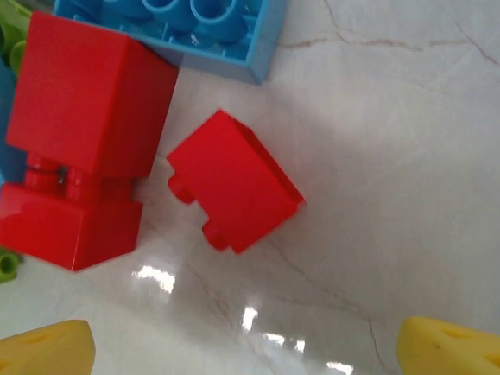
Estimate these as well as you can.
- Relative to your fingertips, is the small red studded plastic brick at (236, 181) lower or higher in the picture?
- higher
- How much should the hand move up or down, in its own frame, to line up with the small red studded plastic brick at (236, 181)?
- 4.2 cm up
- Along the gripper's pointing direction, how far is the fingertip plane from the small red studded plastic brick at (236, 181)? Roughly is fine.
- 1 centimetre
